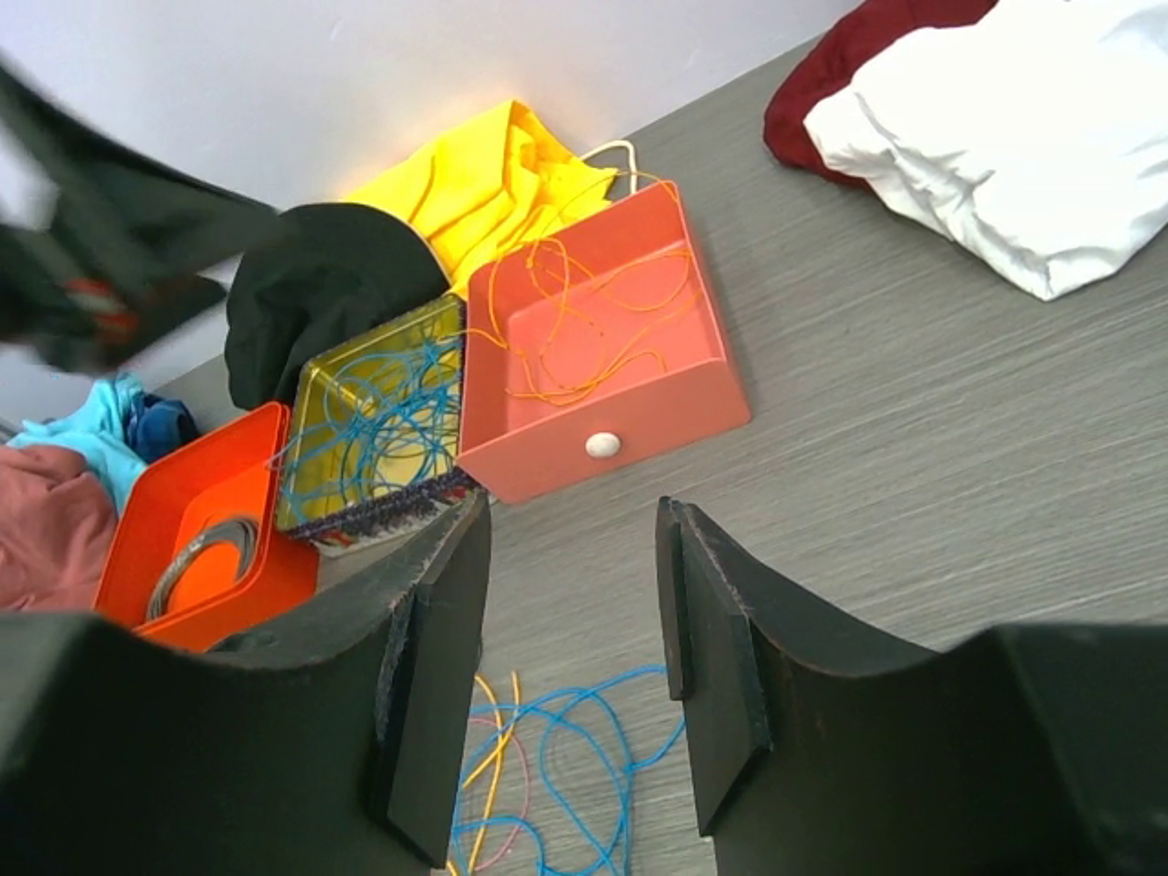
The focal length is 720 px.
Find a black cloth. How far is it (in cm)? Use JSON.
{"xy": [347, 269], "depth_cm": 67.0}
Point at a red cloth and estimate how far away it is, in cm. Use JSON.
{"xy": [865, 31], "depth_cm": 55.2}
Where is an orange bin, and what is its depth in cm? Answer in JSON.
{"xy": [221, 479], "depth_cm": 68.3}
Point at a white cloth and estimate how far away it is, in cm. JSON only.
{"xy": [1011, 132], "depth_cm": 37.0}
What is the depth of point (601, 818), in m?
0.365
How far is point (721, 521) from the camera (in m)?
0.427
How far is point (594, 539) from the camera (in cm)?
46.0
